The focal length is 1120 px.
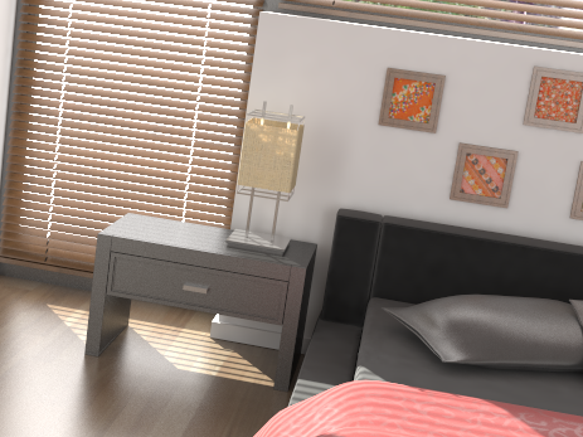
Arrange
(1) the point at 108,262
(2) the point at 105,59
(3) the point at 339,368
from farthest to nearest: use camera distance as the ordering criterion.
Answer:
(2) the point at 105,59, (1) the point at 108,262, (3) the point at 339,368

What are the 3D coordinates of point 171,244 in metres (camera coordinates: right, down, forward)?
(-0.39, 0.09, 3.65)

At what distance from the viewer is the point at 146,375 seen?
3.63m

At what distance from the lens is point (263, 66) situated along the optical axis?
155 inches

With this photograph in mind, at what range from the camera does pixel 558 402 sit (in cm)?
303

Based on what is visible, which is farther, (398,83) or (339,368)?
(398,83)

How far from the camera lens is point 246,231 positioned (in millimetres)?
3837

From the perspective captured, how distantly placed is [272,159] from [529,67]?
0.93m

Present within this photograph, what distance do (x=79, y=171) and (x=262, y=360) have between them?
1087 mm

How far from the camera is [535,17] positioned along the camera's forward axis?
4.10 meters

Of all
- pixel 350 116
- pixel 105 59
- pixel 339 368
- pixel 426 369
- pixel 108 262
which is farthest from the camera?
pixel 105 59

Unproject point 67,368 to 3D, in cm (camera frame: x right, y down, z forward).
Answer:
(-73, 49, 359)

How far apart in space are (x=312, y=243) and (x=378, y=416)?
4.60 ft

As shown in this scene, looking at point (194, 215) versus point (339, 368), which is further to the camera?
point (194, 215)

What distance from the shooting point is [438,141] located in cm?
393

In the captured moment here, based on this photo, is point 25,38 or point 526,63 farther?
point 25,38

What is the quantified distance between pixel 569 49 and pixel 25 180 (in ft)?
6.99

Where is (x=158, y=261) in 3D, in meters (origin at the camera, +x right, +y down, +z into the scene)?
(-0.44, 0.14, 3.65)

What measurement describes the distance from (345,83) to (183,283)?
3.00 feet

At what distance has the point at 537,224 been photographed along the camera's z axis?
155 inches

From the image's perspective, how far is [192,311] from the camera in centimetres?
442

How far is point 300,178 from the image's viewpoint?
4.00 metres

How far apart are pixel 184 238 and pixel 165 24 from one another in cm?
98
